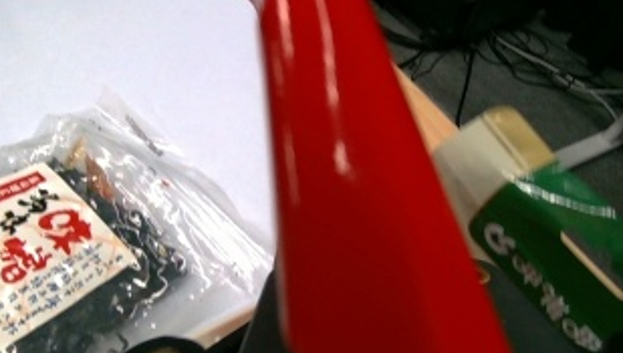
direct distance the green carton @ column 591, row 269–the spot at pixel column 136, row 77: 35.5 centimetres
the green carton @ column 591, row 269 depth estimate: 12.6 centimetres
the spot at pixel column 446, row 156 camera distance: 16.1 centimetres
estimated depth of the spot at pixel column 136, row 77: 37.2 centimetres
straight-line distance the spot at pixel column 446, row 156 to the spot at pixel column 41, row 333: 21.0 centimetres
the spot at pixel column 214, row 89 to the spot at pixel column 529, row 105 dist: 148.8 centimetres
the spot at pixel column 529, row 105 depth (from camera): 156.6 centimetres
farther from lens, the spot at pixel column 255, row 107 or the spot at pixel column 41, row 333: The spot at pixel column 255, row 107
